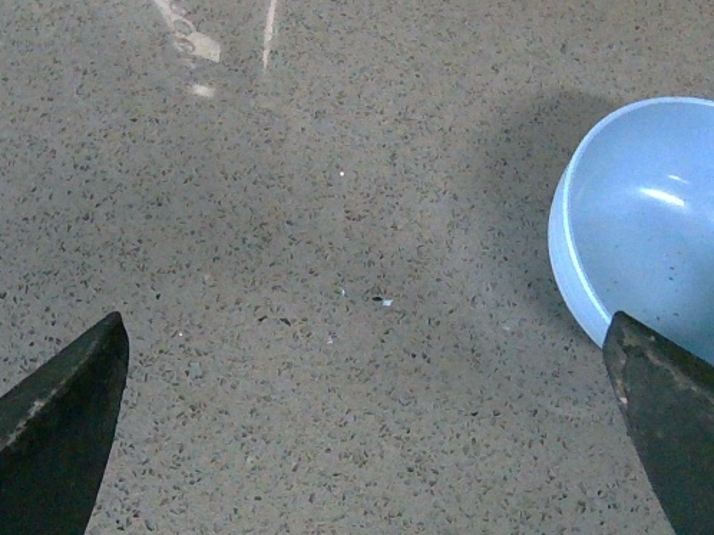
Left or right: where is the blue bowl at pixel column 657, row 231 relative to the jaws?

Right!

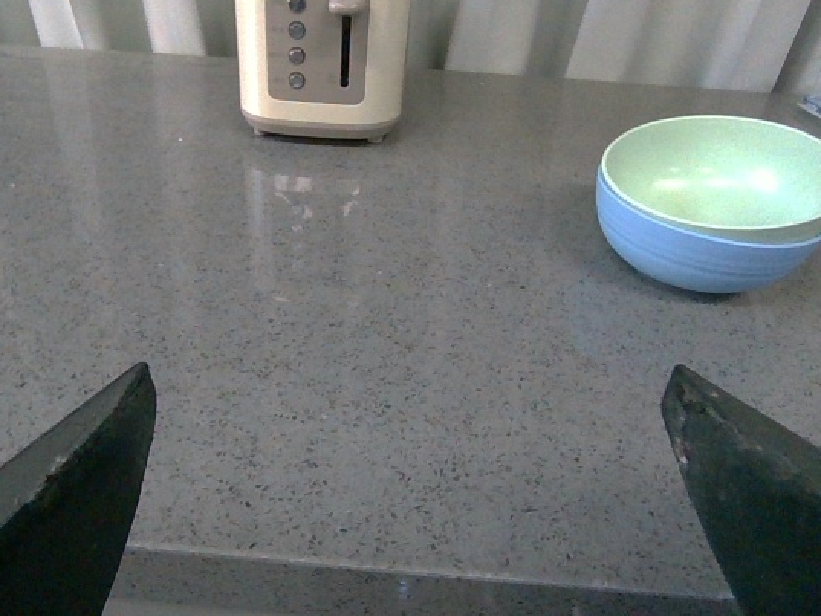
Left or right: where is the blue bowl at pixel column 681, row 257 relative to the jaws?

Right!

